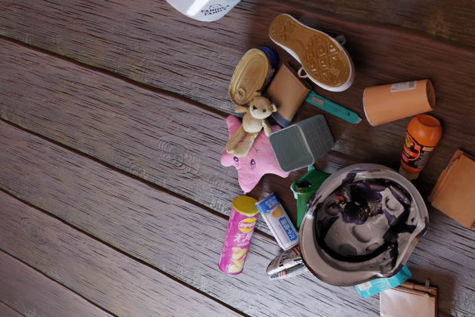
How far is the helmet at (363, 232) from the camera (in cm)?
112.2
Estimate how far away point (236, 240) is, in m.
1.390
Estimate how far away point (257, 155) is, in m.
1.263
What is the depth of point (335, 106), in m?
1.181
